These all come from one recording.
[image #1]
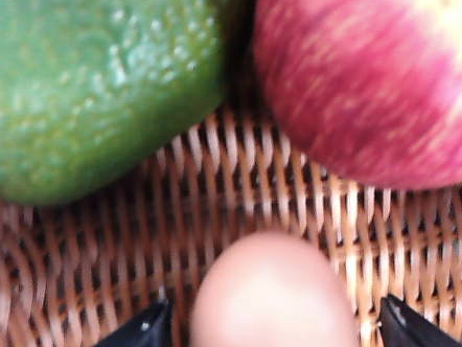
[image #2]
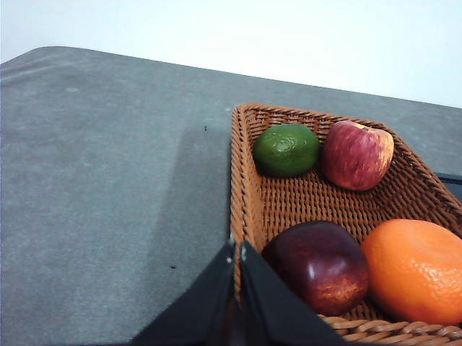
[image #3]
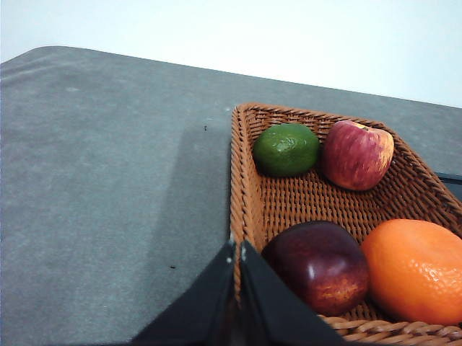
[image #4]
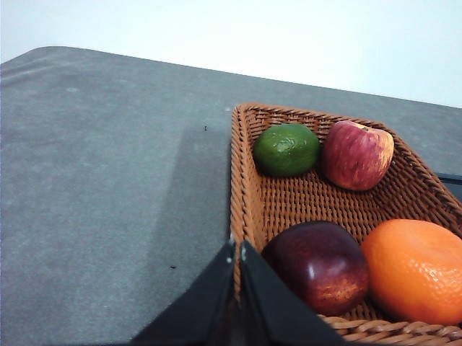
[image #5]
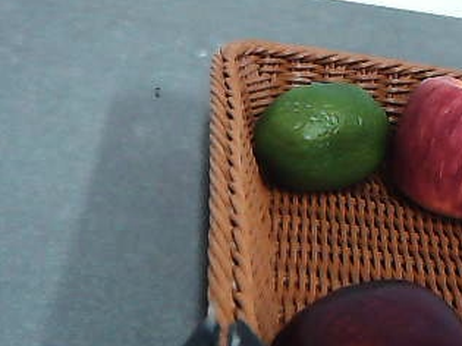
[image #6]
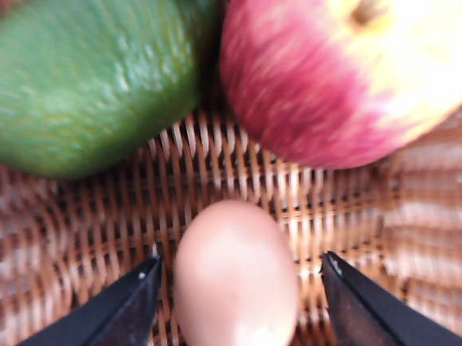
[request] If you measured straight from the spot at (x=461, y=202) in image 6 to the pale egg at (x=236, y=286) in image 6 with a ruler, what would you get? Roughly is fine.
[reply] They're about 0.08 meters apart.
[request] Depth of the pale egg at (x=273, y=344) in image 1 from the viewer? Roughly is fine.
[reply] Estimated at 0.10 meters.
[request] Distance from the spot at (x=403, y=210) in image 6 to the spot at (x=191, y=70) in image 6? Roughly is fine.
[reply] Roughly 0.10 meters.
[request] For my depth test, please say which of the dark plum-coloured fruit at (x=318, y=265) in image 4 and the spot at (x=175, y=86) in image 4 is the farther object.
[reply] The spot at (x=175, y=86) in image 4, I'd say.
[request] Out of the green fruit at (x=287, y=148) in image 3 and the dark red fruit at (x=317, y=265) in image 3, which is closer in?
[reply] The dark red fruit, I think.
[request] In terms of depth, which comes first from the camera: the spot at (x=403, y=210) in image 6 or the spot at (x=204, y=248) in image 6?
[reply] The spot at (x=204, y=248) in image 6 is in front.
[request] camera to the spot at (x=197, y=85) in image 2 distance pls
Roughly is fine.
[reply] It's roughly 0.61 meters from the lens.
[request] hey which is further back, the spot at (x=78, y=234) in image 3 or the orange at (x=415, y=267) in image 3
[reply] the spot at (x=78, y=234) in image 3
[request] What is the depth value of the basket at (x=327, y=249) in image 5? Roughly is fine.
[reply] It's roughly 0.32 meters from the lens.
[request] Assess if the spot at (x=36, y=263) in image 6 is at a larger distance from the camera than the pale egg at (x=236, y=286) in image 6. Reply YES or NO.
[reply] YES
